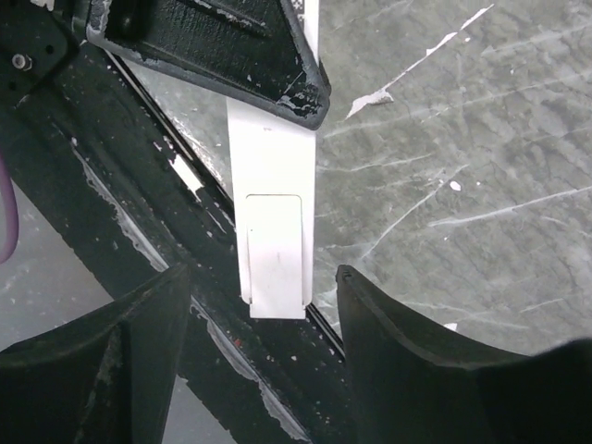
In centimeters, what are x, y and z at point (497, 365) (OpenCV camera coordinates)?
(2.1, 1.5, 4.3)

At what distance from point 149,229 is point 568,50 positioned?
0.31m

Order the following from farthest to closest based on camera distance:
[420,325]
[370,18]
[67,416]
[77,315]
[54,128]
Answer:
[77,315] > [54,128] > [370,18] > [420,325] > [67,416]

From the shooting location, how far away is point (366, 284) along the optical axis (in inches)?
4.67

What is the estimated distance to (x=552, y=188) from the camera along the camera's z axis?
283mm

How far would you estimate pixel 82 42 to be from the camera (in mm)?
279

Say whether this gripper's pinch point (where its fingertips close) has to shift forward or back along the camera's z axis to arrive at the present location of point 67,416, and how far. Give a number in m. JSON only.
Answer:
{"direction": "back", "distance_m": 0.088}

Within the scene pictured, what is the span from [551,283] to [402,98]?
0.560 feet

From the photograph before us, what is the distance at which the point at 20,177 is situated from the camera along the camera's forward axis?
29.8 centimetres

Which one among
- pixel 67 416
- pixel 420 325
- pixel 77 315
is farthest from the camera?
pixel 77 315

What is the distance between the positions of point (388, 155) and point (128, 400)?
23.9 centimetres

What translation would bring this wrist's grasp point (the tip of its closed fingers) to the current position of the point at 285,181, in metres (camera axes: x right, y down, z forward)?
(0.009, -0.034, 0.016)

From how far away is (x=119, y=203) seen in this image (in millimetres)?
299

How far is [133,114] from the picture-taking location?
0.29 m

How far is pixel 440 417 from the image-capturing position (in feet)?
0.19

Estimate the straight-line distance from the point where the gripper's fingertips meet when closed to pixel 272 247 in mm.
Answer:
28

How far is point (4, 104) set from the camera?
28.7 cm

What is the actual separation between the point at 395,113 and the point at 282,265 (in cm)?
15.6

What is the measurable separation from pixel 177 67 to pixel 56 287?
0.26 m

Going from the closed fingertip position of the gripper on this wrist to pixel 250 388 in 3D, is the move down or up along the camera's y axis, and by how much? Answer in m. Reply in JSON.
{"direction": "down", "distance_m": 0.115}

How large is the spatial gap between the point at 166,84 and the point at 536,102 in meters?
0.25

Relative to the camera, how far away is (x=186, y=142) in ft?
0.95

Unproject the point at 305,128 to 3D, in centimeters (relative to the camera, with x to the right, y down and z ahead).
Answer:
(0.4, -3.6, 15.5)

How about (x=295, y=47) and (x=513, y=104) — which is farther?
(x=513, y=104)

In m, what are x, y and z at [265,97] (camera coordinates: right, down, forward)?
(-0.011, -0.044, 0.142)

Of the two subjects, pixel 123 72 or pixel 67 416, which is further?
pixel 123 72

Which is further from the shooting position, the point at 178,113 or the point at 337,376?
the point at 337,376
